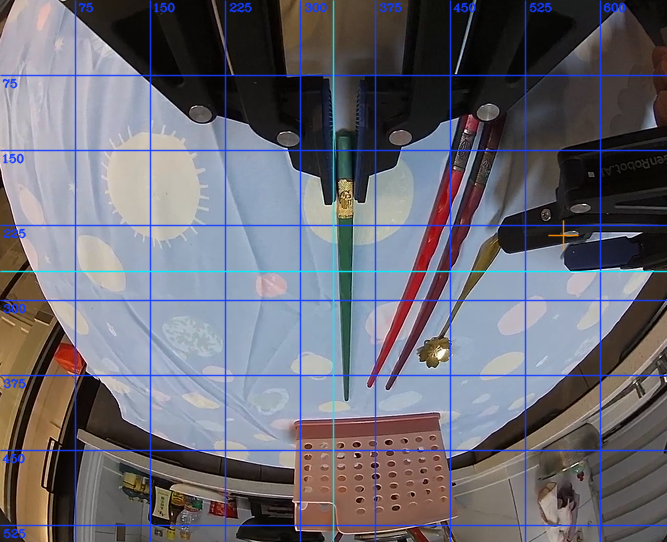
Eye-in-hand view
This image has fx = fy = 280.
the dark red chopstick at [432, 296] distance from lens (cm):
17
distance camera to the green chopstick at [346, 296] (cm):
17
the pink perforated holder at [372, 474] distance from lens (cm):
25
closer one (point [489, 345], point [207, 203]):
point [207, 203]
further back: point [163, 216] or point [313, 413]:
point [313, 413]
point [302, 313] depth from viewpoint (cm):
18
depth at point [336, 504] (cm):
23
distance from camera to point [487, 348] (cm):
22
